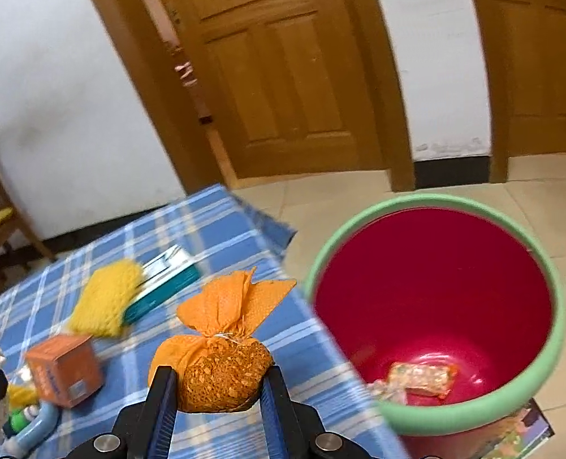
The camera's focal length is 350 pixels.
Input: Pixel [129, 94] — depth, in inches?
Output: 49.6
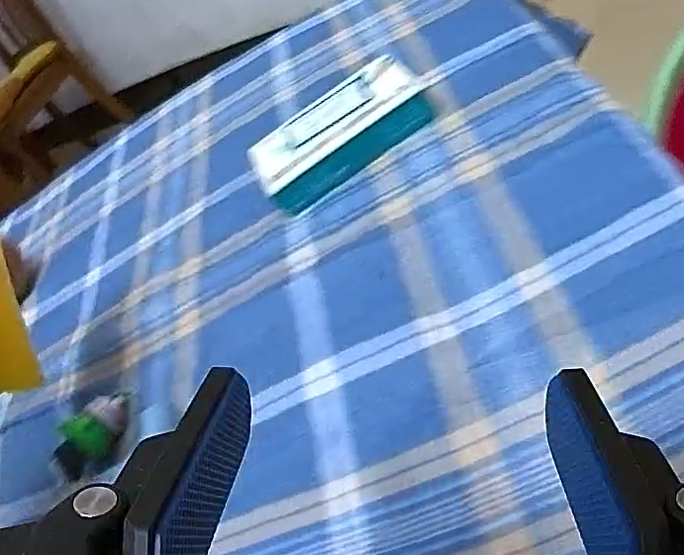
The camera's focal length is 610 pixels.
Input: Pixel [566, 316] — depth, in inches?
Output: 7.4
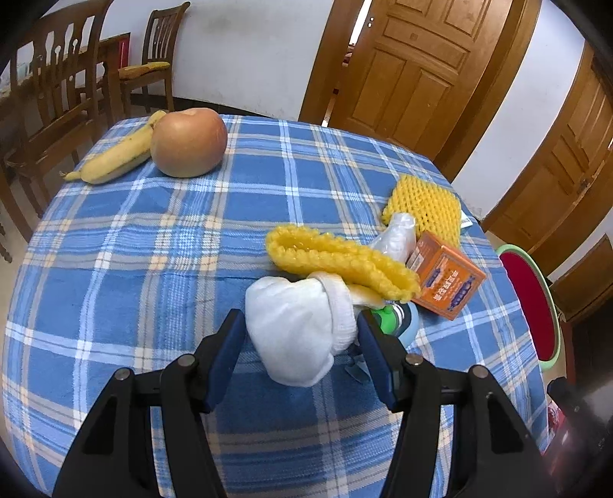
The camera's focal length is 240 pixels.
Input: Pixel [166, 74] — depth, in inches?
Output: 39.4
